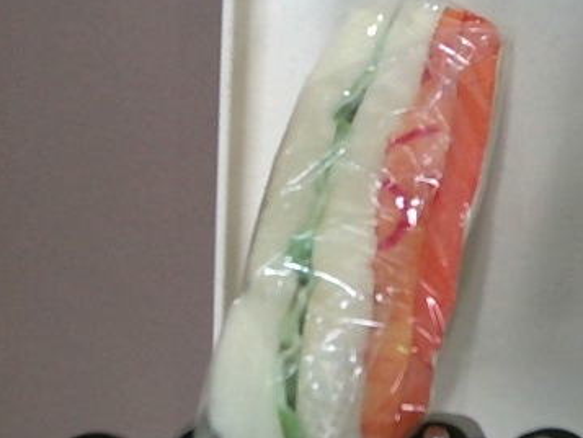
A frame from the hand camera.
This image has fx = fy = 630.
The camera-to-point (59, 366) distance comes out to 26 cm.
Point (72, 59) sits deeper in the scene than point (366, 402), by 9 cm.
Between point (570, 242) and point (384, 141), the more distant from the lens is point (570, 242).
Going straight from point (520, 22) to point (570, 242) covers 7 cm.
